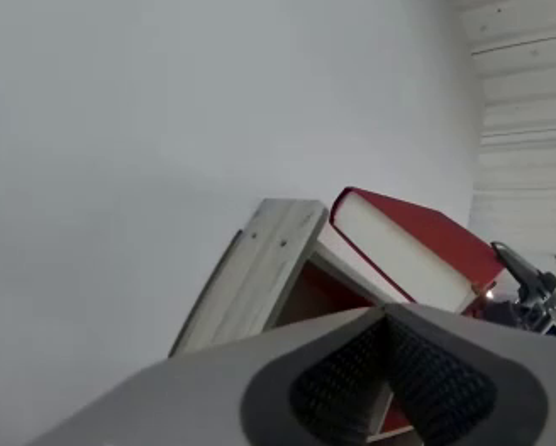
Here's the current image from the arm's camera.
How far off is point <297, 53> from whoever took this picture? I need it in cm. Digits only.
37.5
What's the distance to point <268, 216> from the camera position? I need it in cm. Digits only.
33.1
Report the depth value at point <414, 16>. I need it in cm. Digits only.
58.4
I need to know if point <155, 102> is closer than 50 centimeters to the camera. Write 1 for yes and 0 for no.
1
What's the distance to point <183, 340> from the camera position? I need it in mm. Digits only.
306
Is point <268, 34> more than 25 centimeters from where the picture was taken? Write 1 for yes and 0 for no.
1
